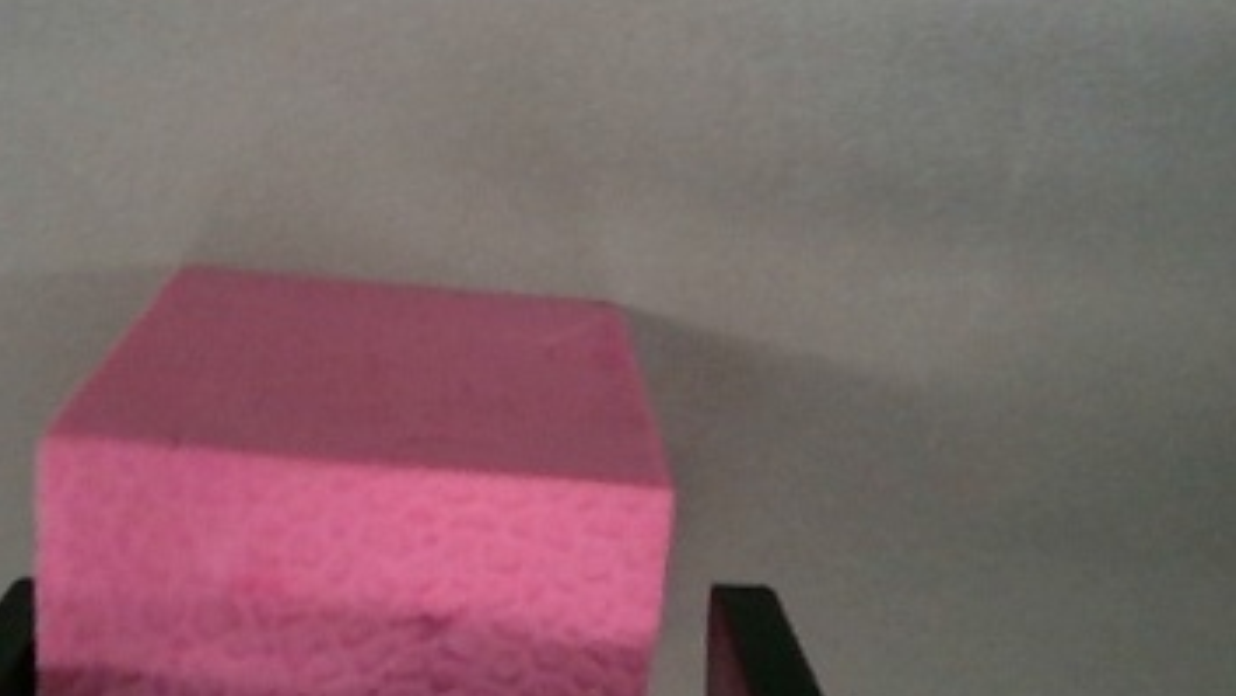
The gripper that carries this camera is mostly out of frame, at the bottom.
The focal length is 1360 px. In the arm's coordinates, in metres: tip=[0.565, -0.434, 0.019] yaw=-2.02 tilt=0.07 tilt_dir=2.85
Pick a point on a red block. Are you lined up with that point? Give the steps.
Red block: pixel (358, 648)
Spot straight below the gripper: (391, 684)
Offset right in the picture ~ -0.001 m
Offset up in the picture ~ 0.023 m
Picture right, in the arm's axes = (cos(yaw), sin(yaw)) = (cos(-2.02), sin(-2.02)) = (-0.434, -0.901)
Picture up, in the arm's axes = (-sin(yaw), cos(yaw)) = (0.901, -0.434)
Move = offset right * picture right + offset up * picture up = -0.001 * (-0.434, -0.901) + 0.023 * (0.901, -0.434) = (0.021, -0.009) m
New position = tip + move = (0.565, -0.434) + (0.021, -0.009) = (0.586, -0.443) m
Distance to move = sqrt(0.021**2 + (-0.009)**2) = 0.023 m
Lined up (within 0.02 m)? 0.023 >= 0.02, so no
